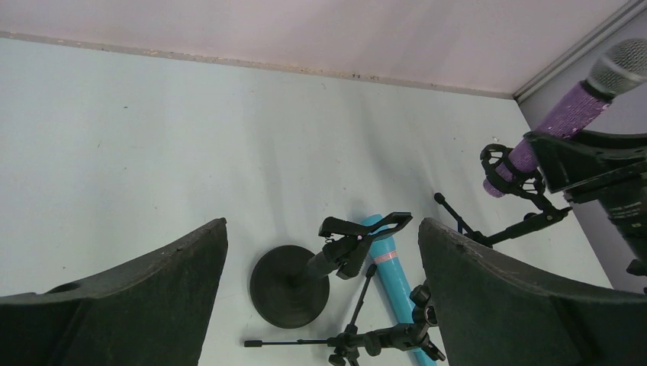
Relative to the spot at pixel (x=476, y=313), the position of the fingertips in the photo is higher.
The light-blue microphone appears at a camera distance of 48.8 cm.
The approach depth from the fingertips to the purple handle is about 21.9 cm.
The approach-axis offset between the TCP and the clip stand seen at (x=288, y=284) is 9.8 cm.
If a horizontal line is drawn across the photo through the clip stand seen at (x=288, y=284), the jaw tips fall above it.
